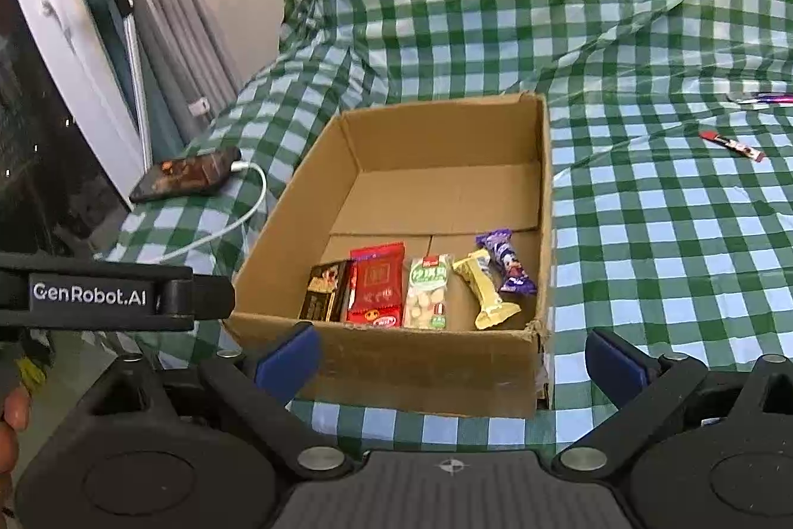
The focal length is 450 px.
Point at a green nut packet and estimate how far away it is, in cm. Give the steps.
Position in the image: (426, 291)
Opposite edges: (407, 289), (446, 293)
Span in the image = sqrt((446 - 407)^2 + (293 - 289)^2) = 39 px
Physical span: about 3.8 cm
Depth = focal length * physical span / span in the image = 450 * 3.8 / 39 = 43.8 cm
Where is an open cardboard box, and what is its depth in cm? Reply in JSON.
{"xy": [392, 361], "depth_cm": 33.3}
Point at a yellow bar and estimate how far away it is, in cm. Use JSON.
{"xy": [484, 291], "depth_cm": 39.1}
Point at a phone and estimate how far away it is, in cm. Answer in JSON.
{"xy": [185, 175], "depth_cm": 46.6}
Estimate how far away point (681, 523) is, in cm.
4.0
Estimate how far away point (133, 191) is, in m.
0.47
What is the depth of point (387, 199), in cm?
58.2
